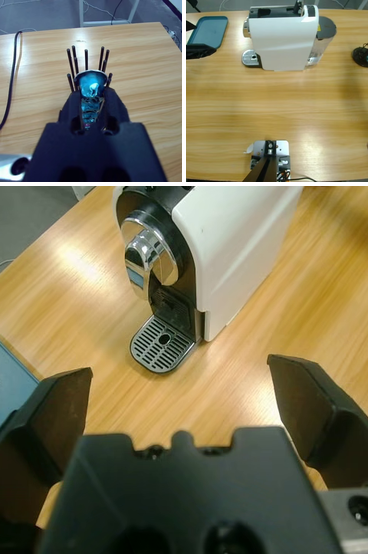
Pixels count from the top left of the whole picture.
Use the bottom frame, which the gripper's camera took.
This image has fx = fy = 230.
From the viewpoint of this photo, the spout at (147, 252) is 0.19 m away.
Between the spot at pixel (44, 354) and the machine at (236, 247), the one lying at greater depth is the spot at pixel (44, 354).
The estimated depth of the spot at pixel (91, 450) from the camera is 0.05 m.
